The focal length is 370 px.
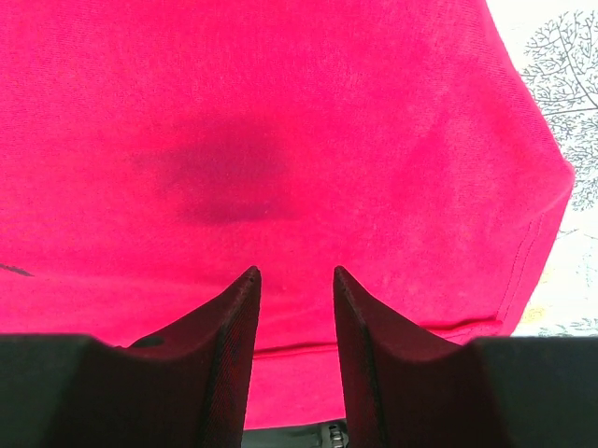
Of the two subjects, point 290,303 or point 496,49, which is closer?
point 496,49

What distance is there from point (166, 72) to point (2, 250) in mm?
119

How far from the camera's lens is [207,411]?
6.5cm

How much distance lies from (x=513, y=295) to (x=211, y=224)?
187 mm

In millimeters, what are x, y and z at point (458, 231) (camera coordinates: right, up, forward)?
(83, -2, 191)

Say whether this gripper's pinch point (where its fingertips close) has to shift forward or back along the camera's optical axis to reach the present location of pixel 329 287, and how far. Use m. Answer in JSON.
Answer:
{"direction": "forward", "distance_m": 0.059}

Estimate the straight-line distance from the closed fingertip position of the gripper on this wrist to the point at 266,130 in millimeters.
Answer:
61

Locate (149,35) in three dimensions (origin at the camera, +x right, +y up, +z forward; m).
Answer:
(-0.052, 0.067, 0.126)

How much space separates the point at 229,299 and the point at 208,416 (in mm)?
42

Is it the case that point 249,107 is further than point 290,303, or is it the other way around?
point 290,303

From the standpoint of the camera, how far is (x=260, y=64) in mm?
136

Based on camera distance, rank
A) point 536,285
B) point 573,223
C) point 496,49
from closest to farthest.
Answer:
point 496,49, point 573,223, point 536,285

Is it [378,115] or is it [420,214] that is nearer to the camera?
[378,115]

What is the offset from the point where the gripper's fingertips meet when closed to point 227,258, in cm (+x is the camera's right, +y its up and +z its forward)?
(-3.5, 0.4, 3.9)

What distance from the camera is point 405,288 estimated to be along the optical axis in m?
0.215

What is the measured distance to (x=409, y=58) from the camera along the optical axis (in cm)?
13.9

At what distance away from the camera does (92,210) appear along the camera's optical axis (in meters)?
0.164

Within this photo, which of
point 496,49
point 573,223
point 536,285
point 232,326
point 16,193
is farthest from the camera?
point 536,285

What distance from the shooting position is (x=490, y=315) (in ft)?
0.773

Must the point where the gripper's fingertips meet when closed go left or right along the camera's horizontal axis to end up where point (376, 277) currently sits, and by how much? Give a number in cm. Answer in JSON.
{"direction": "right", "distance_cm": 4.5}

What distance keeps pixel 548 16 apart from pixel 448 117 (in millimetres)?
49

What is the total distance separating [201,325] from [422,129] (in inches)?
4.85

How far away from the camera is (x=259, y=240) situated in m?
0.184

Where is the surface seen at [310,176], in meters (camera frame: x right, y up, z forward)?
(0.005, 0.023, 0.166)

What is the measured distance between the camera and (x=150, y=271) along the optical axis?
0.188 m

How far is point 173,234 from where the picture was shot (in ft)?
0.578

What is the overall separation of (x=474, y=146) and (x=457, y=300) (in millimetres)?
102
